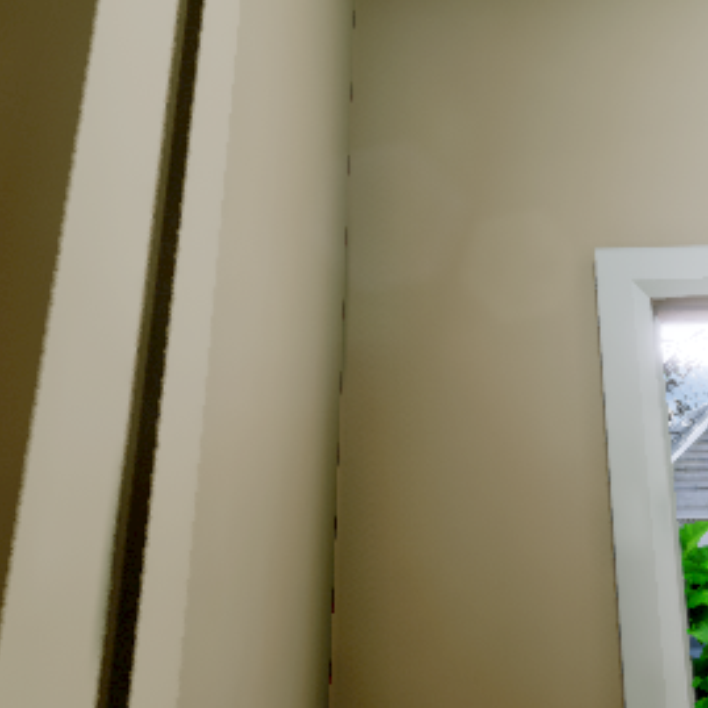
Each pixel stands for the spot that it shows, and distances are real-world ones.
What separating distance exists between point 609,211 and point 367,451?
67cm

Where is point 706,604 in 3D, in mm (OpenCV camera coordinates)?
(2249, 1559, 5323)

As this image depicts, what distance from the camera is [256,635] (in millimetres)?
1082

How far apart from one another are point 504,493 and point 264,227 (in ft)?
2.41

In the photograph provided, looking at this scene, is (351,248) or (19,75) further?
(351,248)

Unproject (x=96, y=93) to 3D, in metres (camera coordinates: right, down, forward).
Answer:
(-0.16, -0.17, 0.54)

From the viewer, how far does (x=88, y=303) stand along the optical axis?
1.78 ft

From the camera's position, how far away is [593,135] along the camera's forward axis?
1.67m

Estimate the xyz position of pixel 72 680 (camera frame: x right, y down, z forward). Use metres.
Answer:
(-0.16, 0.18, 0.54)

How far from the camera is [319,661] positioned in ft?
4.79

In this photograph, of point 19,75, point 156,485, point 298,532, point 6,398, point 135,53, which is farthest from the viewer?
point 298,532

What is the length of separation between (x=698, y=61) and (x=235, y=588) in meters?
1.41

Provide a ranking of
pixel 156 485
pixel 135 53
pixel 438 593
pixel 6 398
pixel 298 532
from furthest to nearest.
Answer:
pixel 438 593 > pixel 298 532 > pixel 156 485 > pixel 135 53 > pixel 6 398

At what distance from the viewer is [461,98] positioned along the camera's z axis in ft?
5.70

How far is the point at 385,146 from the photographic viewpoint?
5.71 feet

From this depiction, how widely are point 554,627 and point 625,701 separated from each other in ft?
0.52

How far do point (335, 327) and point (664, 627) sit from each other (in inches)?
30.7

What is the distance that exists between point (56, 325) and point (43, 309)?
1 centimetres

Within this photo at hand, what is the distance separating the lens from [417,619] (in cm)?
154

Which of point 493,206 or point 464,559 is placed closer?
point 464,559

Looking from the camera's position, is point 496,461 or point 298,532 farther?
point 496,461

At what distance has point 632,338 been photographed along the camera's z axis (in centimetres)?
156

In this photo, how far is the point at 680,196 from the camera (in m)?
1.62
